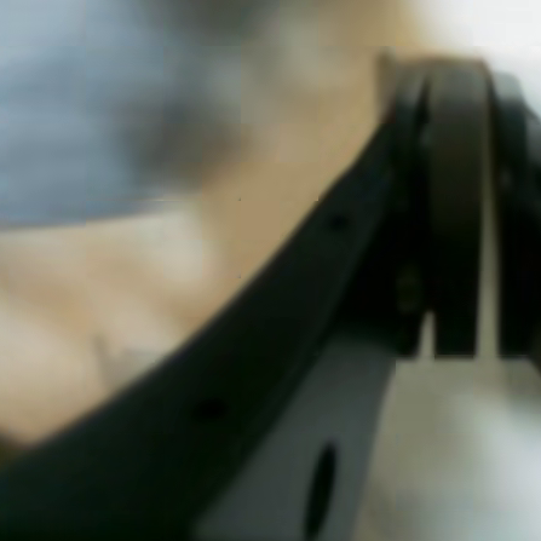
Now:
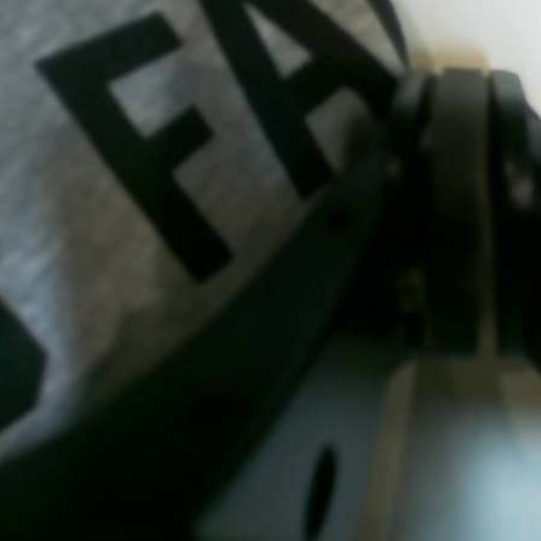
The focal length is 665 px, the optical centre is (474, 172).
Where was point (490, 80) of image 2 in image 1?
moved
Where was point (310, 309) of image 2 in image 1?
on the gripper
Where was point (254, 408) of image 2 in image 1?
on the gripper
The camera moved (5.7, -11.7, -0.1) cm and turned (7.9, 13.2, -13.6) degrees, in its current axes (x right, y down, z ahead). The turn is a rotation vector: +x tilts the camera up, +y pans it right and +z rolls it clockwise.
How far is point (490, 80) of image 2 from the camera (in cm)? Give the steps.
In image 1: it moved, so can't triangulate
Depth by eye: about 11.0 cm
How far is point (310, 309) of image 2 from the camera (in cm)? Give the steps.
In image 1: it moves with the camera, so can't triangulate
Depth by eye: about 6.9 cm
